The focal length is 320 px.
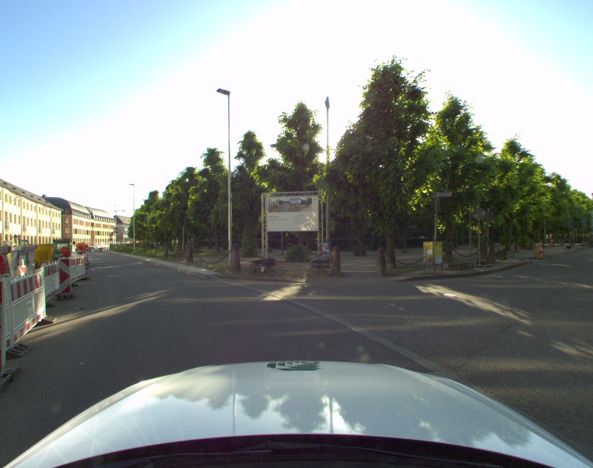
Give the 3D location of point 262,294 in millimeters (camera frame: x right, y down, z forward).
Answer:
(-988, 1701, 9133)

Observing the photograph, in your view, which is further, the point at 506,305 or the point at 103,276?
the point at 103,276

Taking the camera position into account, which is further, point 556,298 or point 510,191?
point 510,191

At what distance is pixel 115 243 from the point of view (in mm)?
61324

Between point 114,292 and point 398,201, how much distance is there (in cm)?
1203

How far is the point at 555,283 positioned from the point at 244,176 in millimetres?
21954

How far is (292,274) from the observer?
1330cm

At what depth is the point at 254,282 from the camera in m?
11.6

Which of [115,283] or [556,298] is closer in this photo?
[556,298]

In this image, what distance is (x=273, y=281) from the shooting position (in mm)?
11743

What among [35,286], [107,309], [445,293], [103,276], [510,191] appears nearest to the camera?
[107,309]

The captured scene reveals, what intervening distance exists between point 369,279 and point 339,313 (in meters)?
5.89

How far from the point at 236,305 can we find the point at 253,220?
62.6 feet

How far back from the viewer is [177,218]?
34.8 m

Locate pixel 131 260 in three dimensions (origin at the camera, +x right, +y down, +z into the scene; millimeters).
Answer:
(-14446, 2311, 27583)

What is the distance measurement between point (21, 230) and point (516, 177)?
96.7 m

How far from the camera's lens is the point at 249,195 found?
970 inches

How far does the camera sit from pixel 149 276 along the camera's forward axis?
1495 cm

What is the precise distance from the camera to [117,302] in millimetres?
8496

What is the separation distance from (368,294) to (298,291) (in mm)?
1989

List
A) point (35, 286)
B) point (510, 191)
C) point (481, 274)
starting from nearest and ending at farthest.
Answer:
point (35, 286) → point (481, 274) → point (510, 191)

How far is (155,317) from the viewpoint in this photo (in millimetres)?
6625

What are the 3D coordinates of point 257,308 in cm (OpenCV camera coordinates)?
(-94, 173, 753)
